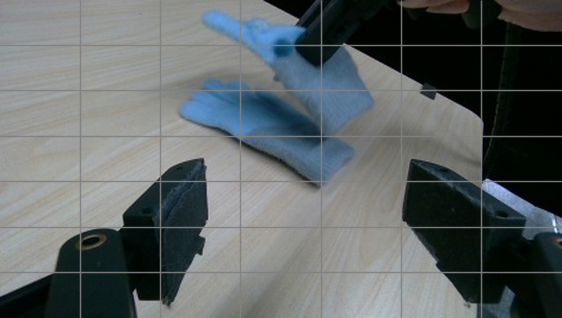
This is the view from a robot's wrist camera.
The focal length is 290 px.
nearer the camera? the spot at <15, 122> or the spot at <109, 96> the spot at <15, 122>
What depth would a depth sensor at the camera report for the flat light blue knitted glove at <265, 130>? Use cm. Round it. around 21 centimetres
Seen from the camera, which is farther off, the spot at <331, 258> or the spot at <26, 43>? the spot at <26, 43>
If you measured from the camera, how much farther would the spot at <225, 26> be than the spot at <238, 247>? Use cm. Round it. around 3 centimetres
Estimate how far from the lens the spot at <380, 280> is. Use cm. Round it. around 16 centimetres
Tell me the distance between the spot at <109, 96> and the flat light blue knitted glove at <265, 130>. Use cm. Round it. around 12 centimetres
